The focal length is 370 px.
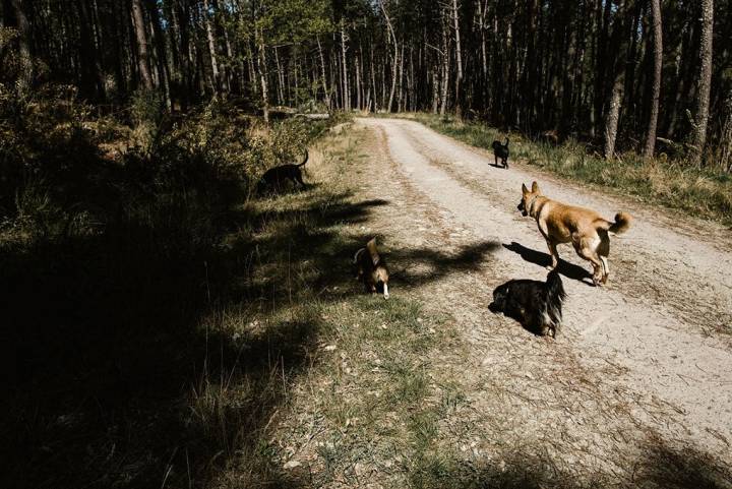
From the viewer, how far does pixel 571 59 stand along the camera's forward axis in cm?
2520

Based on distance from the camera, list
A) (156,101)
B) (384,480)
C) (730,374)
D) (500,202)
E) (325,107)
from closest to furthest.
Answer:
(384,480), (730,374), (500,202), (156,101), (325,107)

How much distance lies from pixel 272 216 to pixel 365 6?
52812mm

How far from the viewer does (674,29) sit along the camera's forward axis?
2212cm

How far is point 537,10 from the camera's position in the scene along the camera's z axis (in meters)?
22.4

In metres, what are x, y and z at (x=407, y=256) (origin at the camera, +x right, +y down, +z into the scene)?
(0.57, 0.17, 5.09)

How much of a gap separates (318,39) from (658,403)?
46.0 meters

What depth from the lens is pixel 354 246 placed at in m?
5.50

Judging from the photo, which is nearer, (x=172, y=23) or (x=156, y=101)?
(x=156, y=101)

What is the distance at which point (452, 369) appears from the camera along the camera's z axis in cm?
303

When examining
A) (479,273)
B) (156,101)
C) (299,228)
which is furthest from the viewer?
(156,101)

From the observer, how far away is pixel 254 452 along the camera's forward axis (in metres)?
2.25

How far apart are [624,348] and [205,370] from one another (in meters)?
3.49

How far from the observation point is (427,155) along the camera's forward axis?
13.6m

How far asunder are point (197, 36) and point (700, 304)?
139ft

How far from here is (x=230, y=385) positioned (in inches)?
109

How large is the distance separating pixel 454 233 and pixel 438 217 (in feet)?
2.78

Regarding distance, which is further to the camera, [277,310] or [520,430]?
[277,310]

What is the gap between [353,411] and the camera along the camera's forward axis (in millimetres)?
2650

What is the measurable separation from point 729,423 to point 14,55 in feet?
41.8

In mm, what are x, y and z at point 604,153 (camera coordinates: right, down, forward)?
(8122, -3117, 12484)

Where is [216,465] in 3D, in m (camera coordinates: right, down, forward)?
(-0.90, 1.32, 2.19)

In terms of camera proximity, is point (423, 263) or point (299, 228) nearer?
point (423, 263)
